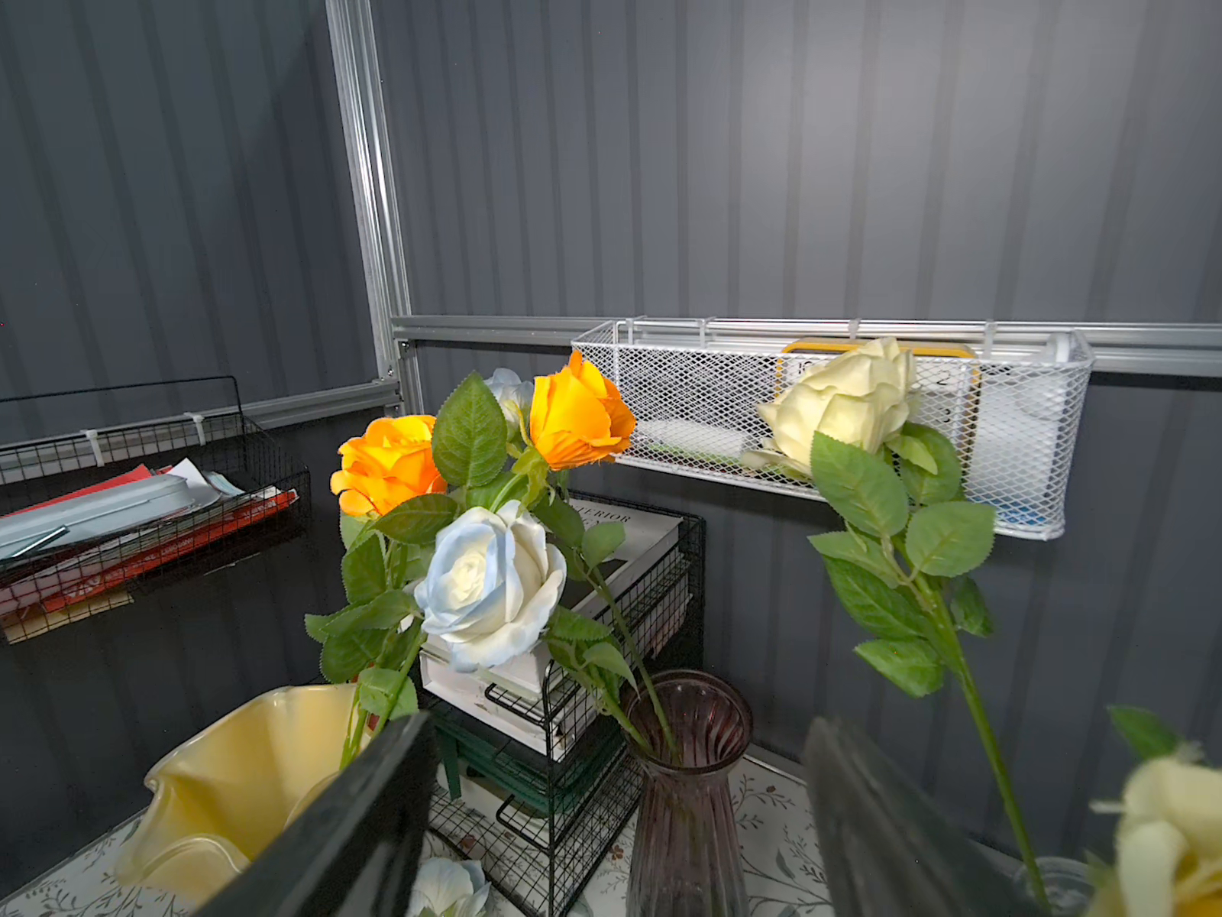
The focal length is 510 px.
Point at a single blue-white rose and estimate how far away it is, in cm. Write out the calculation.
Position in the image: (489, 589)
Edge pixels: (443, 528), (535, 641)
Span in the image = sqrt((535 - 443)^2 + (641 - 528)^2) = 146 px
True span ≈ 7.8 cm
Depth = focal length * true span / span in the image = 510 * 7.8 / 146 = 27.2 cm
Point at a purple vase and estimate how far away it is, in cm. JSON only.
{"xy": [688, 795], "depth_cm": 34.1}
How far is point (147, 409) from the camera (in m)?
0.57
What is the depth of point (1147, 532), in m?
0.39
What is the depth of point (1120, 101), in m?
0.35
